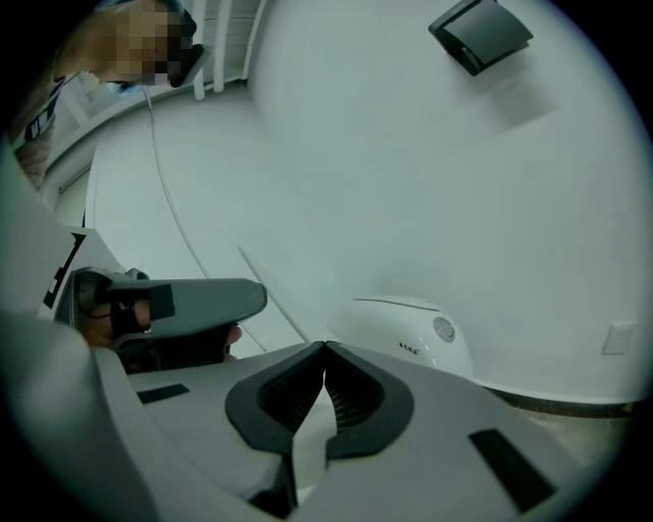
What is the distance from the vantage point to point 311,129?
2.028 feet

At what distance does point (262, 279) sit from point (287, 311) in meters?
0.244

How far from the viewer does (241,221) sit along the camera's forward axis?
2.855ft

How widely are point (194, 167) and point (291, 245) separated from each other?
892mm

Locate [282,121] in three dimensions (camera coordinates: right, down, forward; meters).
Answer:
(-0.287, -0.904, 0.784)

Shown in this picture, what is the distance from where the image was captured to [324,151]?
0.616 m

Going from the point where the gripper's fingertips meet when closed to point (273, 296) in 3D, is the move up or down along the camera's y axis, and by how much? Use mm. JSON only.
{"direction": "down", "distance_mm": 164}

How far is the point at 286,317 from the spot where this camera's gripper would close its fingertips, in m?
0.875

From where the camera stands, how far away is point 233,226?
844mm

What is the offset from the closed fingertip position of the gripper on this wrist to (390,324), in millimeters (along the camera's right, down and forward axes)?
(129, 70, 162)

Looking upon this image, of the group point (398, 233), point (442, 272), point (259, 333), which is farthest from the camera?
point (259, 333)

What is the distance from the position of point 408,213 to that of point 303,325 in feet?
2.799

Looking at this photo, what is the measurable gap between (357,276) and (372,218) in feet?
1.124

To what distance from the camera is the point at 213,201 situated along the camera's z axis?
809 millimetres

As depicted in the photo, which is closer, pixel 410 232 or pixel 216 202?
pixel 410 232

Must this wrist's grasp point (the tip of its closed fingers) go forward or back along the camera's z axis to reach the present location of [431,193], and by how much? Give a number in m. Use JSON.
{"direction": "forward", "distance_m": 0.247}

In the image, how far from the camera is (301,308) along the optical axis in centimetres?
94.8

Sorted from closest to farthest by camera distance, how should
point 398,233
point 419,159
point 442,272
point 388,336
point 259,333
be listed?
point 388,336 → point 419,159 → point 442,272 → point 398,233 → point 259,333

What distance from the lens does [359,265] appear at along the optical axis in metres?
0.753

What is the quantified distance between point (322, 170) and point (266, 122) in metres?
0.874

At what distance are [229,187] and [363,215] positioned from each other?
2.906 ft

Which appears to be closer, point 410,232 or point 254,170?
point 410,232

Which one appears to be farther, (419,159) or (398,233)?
(398,233)

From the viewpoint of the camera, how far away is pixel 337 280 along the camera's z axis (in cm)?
101.6

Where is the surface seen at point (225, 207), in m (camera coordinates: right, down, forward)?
(-0.626, -0.330, 0.839)

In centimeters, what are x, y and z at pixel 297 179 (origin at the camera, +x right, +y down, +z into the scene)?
(-18.7, -52.3, 92.9)

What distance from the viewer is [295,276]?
3.163 feet
